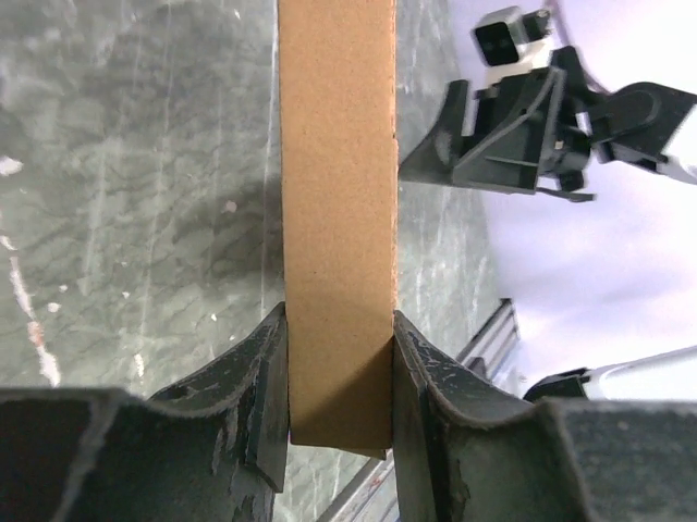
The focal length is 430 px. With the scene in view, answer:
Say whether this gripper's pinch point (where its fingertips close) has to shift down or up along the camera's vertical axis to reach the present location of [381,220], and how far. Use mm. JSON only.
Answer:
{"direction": "up", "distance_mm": 31}

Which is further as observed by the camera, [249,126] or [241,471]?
[249,126]

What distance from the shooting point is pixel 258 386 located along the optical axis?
0.276 ft

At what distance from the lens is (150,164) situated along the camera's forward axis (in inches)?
8.71

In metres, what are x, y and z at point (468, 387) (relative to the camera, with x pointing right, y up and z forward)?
(0.023, -0.023, 0.080)

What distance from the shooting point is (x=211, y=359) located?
240mm

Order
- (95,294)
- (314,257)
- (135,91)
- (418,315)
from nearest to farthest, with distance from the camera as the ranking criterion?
(314,257) → (95,294) → (135,91) → (418,315)

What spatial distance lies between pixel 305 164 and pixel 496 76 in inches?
13.94

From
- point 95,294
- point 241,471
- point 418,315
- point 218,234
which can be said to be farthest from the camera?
point 418,315

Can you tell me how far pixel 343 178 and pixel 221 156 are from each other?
0.541ft

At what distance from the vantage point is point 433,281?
48.4 cm

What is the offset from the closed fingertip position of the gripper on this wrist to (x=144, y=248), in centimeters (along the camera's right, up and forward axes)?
(-10.4, 2.7, 6.5)

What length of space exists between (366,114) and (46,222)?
15.0 centimetres

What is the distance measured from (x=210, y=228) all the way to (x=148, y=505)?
0.215 meters

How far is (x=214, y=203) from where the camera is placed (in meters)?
0.251

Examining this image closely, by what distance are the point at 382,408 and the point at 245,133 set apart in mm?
212

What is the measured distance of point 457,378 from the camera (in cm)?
8.5

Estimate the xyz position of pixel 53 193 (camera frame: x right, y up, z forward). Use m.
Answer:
(-0.128, 0.031, 0.184)

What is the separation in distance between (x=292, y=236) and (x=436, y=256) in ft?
1.288

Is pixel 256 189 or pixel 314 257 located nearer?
pixel 314 257

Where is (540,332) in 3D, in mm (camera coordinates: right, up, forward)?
(323, -114, 709)

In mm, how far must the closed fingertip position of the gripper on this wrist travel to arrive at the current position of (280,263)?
150

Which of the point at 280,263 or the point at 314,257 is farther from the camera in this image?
the point at 280,263

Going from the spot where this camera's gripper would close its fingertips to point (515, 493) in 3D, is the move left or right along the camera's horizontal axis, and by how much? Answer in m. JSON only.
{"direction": "right", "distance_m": 0.016}

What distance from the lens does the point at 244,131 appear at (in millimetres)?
276

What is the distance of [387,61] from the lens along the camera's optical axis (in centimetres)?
11.4

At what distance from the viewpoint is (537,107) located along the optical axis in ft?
1.091
